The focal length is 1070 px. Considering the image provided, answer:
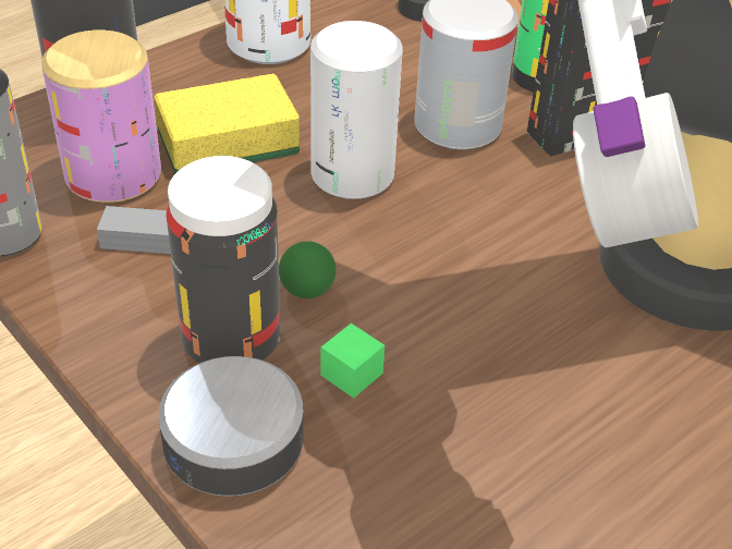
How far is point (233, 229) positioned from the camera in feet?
2.008

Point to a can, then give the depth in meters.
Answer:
(102, 114), 0.756 meters

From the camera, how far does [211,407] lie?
62.8 cm

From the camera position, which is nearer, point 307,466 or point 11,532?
point 307,466

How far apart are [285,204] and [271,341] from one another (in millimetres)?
160

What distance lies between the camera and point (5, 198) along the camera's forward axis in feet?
2.401

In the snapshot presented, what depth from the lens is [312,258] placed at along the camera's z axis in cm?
72.1

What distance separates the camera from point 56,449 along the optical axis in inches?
63.87

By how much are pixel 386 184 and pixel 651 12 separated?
0.243 meters

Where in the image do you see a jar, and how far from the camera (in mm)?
(224, 258), 622 mm

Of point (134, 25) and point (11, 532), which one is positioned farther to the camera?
point (11, 532)

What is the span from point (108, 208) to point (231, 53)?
0.831 feet

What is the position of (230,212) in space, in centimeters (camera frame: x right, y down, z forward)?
(-7.7, -3.5, 60.9)

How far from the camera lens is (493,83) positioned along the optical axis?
0.838 metres

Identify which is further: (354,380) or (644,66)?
(644,66)

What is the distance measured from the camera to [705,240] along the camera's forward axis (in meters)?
0.717

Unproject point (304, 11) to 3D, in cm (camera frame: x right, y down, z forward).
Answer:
(-5.4, -23.2, 94.2)

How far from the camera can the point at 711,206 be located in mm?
698

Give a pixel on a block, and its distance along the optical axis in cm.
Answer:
(352,360), 66.8 cm

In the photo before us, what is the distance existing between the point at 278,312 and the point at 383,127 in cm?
17.8
